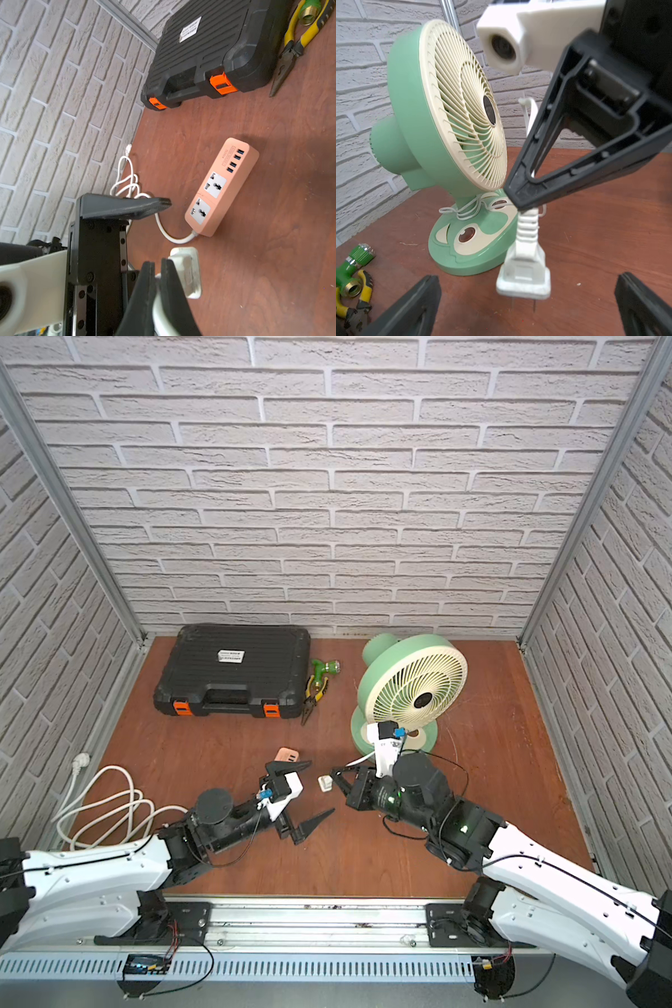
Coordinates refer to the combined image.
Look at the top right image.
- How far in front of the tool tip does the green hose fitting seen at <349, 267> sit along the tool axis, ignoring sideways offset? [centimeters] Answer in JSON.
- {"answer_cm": 17.4}
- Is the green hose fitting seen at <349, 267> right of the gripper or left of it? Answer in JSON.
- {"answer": "left"}
